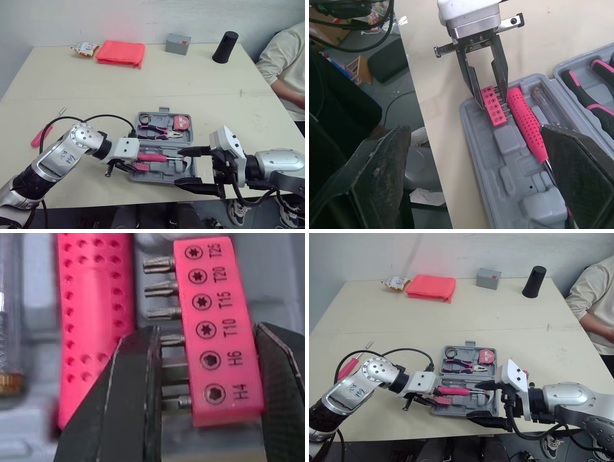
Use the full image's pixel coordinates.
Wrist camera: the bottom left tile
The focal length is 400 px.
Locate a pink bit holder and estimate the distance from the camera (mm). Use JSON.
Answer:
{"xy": [210, 329], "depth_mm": 94}

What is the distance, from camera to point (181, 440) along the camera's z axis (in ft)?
0.306

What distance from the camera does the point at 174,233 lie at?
0.107 m

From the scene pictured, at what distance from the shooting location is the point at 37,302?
0.117 meters

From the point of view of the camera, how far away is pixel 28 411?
104mm

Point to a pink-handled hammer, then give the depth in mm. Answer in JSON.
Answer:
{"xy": [93, 286], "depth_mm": 104}

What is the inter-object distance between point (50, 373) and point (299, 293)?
75mm

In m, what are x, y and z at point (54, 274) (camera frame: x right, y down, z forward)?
(-0.028, -0.021, 0.118)

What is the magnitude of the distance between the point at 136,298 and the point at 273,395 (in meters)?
0.051

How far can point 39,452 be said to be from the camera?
0.334 feet

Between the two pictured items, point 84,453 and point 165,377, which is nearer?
point 84,453

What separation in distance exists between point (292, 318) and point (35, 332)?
0.074 m

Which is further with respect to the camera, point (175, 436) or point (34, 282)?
point (34, 282)

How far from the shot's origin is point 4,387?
0.107m

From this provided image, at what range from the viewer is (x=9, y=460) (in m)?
0.102

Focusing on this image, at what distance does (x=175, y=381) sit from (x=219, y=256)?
0.034 metres

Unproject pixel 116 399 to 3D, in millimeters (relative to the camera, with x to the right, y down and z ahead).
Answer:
(-6, 8, 67)

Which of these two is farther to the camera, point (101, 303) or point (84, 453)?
point (101, 303)

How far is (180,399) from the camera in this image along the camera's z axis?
3.56 inches
